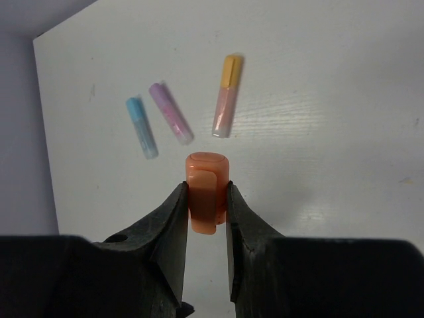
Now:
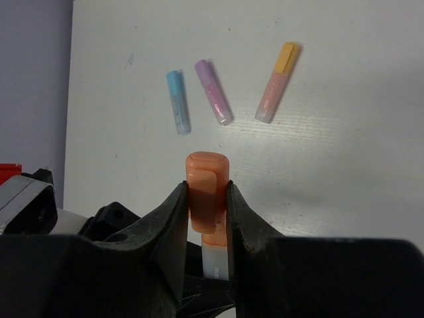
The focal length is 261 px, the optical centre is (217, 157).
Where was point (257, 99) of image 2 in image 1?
[212, 115]
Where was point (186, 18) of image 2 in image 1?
[135, 43]
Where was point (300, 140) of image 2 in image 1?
[258, 150]
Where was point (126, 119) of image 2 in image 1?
[99, 150]
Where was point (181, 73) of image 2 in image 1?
[139, 99]
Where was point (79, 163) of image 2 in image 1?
[66, 197]
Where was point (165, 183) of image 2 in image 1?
[144, 208]
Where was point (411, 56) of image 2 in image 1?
[346, 53]
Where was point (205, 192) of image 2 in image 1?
moved
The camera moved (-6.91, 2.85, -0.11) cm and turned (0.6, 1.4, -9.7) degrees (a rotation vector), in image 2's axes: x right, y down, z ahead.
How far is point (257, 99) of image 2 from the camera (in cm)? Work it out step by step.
In image 1: (212, 115)
Lens distortion: small
Without the rotation = (212, 115) rotated by (-0.6, -1.4, 9.7) degrees = (213, 117)
Parallax in x = 213 - 257 = -44 px
Pixels from centre = 213 - 217 = -4 px
Depth = (focal length · move right - pixels from centre · move ahead) / parallax = (261 · (-6.91) - (-4) · (-0.11)) / (-44) = (-1803.51 - 0.44) / (-44) = -1803.95 / (-44) = 41.0 cm
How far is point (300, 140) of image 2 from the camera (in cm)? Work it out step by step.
In image 1: (258, 150)
Lens distortion: small
Without the rotation = (258, 150) rotated by (-0.6, -1.4, 9.7) degrees = (252, 159)
Parallax in x = 252 - 300 = -48 px
Pixels from centre = 252 - 217 = 35 px
Depth = (focal length · move right - pixels from centre · move ahead) / parallax = (261 · (-6.91) - 35 · (-0.11)) / (-48) = (-1803.51 - (-3.85)) / (-48) = -1799.66 / (-48) = 37.5 cm
